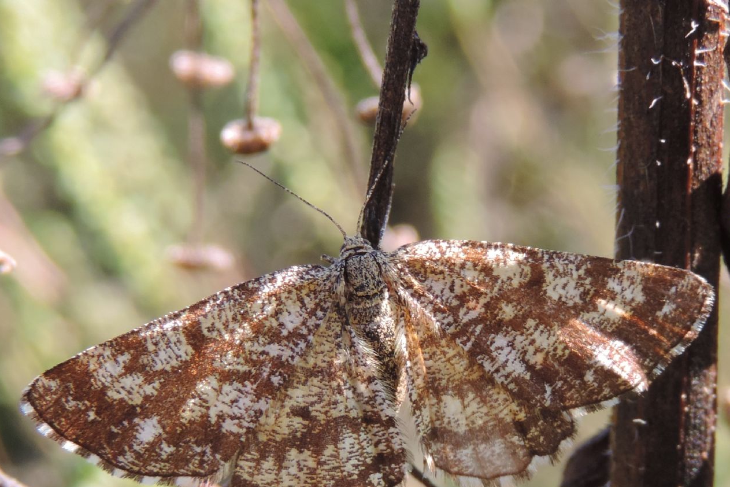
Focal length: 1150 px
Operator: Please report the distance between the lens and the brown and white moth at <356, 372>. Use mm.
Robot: 50
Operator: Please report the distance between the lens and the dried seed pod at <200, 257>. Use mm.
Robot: 62
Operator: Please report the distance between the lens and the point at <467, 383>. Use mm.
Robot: 50
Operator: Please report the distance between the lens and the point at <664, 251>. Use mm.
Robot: 43
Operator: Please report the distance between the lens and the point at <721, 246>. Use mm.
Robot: 43
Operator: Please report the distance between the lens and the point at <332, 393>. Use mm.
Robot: 50
